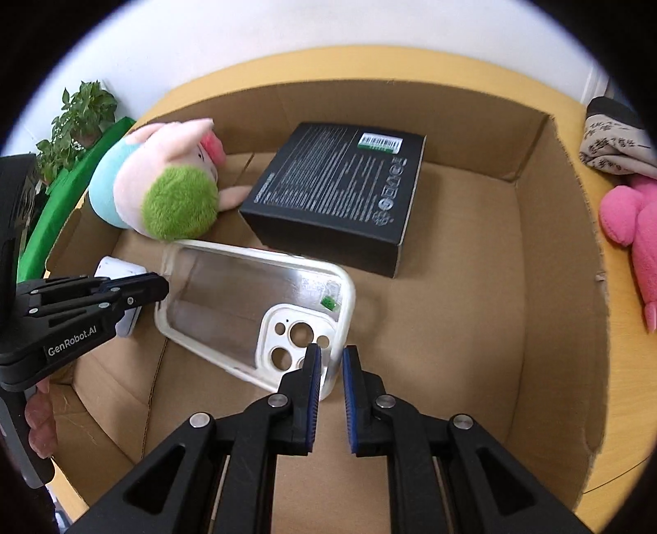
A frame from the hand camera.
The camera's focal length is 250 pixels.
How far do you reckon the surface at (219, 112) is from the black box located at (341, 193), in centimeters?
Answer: 16.4 centimeters.
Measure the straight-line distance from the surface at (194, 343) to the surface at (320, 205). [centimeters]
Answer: 13.0 centimeters.
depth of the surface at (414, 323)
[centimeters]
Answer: 14.7 centimeters.
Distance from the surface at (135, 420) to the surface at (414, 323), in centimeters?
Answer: 24.2 centimeters.
